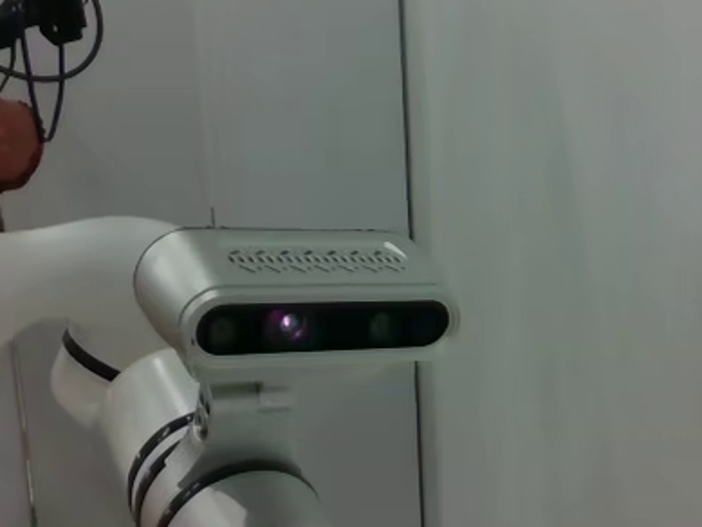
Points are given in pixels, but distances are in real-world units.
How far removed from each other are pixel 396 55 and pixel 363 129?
0.157 meters

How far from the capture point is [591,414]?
1.424 metres

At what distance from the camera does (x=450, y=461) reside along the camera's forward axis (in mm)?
2085

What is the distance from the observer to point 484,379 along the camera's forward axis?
1.846 meters

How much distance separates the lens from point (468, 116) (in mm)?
1838

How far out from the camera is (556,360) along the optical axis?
5.001ft

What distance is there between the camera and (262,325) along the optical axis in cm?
27.8

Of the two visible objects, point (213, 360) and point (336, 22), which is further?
point (336, 22)

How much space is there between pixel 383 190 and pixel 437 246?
21.1 centimetres

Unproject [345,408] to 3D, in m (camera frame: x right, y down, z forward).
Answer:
(-0.012, 0.303, 2.268)

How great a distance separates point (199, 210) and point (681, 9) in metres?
1.209

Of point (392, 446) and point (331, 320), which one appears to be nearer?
point (331, 320)

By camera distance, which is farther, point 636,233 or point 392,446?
point 392,446

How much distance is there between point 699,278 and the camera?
3.735 feet

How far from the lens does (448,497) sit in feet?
6.895

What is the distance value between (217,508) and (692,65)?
37.84 inches

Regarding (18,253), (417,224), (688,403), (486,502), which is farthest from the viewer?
(417,224)

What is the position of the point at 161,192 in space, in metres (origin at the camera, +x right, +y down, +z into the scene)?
(-0.362, -0.136, 2.146)

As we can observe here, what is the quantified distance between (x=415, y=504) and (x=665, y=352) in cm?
119.5

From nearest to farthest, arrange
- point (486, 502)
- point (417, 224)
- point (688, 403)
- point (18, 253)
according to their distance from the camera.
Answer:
point (18, 253)
point (688, 403)
point (486, 502)
point (417, 224)

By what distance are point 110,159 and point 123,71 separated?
6.52 inches

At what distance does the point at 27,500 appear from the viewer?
2168 mm

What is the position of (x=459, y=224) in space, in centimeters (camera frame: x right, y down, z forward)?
(19.1, -6.9, 192.6)
